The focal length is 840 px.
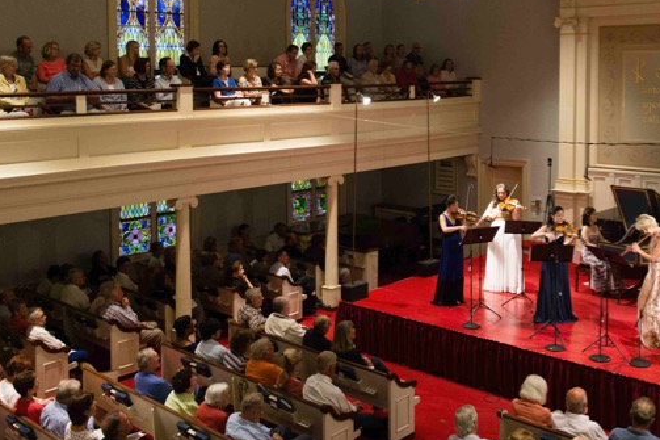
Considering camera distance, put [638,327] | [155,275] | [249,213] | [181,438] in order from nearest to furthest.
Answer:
[181,438]
[638,327]
[155,275]
[249,213]

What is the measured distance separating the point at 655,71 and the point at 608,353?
713 centimetres

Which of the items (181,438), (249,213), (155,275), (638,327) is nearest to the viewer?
(181,438)

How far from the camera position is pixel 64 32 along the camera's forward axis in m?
14.9

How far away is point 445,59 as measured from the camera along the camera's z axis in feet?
63.2

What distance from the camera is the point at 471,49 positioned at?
18.7 m

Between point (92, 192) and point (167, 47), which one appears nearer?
point (92, 192)

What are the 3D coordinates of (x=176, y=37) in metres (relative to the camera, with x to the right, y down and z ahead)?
(-3.00, -3.59, 16.70)

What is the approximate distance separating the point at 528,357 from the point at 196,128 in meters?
6.17

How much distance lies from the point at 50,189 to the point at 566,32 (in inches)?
407

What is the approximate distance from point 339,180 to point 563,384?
6286 mm

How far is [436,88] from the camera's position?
59.8ft

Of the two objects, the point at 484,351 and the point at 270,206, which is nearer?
the point at 484,351

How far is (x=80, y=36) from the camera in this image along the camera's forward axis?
49.7ft

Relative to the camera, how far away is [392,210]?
67.7ft

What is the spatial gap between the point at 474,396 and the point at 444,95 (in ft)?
27.4

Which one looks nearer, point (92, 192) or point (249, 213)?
point (92, 192)

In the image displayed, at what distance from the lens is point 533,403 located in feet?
28.6

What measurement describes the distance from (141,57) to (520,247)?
7.71 m

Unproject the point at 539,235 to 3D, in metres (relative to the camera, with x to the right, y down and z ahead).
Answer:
(3.08, 0.23, 12.20)

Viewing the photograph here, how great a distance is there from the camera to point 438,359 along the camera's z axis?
12526 millimetres

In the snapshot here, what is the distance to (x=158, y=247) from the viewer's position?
52.3 ft

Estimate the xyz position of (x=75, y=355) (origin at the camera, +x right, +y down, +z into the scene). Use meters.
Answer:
(-3.52, 1.87, 12.11)
